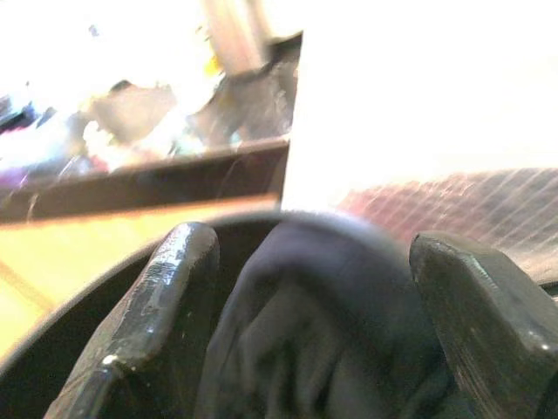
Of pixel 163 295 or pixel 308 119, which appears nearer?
pixel 163 295

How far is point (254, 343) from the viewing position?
161 mm

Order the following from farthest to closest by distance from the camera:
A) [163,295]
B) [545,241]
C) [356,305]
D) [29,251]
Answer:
[29,251]
[545,241]
[356,305]
[163,295]

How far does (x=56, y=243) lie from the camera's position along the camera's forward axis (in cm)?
94.7

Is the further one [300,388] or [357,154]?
[357,154]

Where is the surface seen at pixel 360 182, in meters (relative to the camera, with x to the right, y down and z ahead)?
(0.048, -0.016, 0.218)

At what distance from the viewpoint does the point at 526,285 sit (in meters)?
0.067

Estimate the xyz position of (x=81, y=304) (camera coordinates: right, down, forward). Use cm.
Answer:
(-14.2, 6.8, 25.0)

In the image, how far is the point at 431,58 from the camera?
0.568ft

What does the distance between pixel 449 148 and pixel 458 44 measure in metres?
0.052

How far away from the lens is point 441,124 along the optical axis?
0.608 feet

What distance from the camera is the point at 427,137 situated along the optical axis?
0.192 meters

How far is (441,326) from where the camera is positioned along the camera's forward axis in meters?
0.084

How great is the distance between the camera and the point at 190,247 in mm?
78

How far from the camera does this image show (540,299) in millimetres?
64

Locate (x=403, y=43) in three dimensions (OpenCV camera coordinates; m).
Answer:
(0.060, -0.082, 0.176)

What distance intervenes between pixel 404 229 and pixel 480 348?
0.154m

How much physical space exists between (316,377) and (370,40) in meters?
0.167

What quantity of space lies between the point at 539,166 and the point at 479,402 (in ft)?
0.491

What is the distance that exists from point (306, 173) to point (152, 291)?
182 millimetres

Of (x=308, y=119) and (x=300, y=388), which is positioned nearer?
(x=300, y=388)

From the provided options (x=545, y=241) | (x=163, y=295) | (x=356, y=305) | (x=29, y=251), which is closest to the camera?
(x=163, y=295)

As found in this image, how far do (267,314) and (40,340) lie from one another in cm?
18.1
